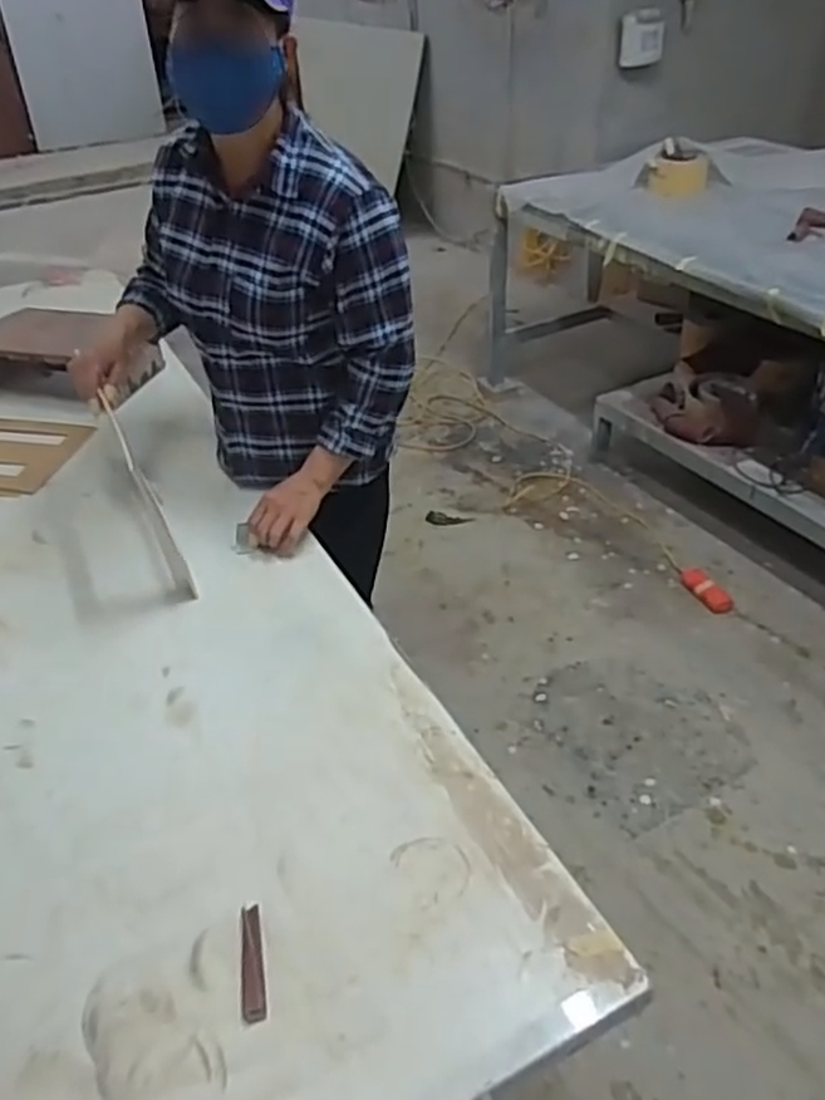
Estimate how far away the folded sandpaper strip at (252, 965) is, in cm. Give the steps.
Endpoints: (250, 906), (254, 1024)
Actual span ≈ 11.2 cm
Span in the image = √((254 - 250)² + (1024 - 906)²) = 118 px
Focal length ≈ 840 px
Depth = focal length × actual span / span in the image = 840 × 11.2 / 118 = 79.7 cm
